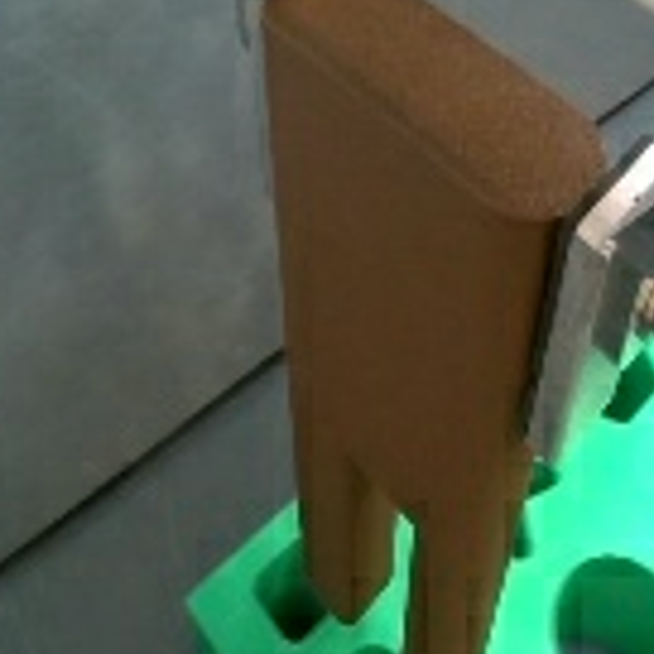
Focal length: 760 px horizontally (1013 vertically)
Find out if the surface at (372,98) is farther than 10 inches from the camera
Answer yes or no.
no
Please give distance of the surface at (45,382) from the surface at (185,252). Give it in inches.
about 3.2 inches
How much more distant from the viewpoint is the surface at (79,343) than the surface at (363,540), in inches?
about 5.4 inches
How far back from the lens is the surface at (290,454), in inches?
about 14.6 inches
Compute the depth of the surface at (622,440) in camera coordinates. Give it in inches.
about 12.2 inches
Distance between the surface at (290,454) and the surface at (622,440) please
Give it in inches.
about 6.1 inches
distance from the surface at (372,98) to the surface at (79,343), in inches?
about 10.1 inches
